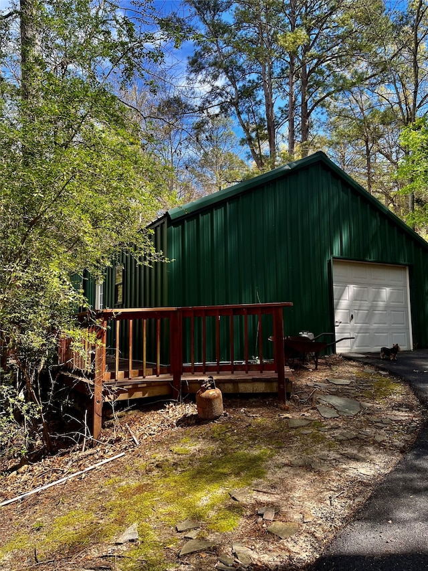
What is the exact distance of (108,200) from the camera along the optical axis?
154 inches

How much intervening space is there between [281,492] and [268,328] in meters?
3.99

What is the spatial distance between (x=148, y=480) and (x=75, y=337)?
152 cm

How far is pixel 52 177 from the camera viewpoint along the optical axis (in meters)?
3.29

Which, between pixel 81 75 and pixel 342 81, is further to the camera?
pixel 342 81

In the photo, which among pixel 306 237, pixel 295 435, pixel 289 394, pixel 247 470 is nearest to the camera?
pixel 247 470

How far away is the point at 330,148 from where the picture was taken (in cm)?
1867

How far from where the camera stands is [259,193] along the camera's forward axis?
6.73 metres

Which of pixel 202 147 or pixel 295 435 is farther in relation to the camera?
pixel 202 147

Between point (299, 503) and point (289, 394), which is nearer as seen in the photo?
point (299, 503)

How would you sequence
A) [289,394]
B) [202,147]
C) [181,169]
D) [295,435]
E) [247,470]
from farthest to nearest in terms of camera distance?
1. [181,169]
2. [202,147]
3. [289,394]
4. [295,435]
5. [247,470]

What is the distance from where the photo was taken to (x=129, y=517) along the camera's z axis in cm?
252

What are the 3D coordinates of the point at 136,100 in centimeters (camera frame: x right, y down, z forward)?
(-259, -619, 1216)

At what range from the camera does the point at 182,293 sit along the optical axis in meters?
5.89

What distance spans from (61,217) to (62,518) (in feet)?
8.35

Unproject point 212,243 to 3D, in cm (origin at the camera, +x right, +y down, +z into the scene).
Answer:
(-3, -71, 620)

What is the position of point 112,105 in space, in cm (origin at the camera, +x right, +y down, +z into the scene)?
(-107, -190, 383)

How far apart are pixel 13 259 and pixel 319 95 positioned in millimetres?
16240

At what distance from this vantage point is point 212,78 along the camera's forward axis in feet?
53.3

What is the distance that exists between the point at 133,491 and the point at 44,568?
0.87 metres

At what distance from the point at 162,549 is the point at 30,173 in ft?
10.0

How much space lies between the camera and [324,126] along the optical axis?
1772cm

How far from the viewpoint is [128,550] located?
2152mm
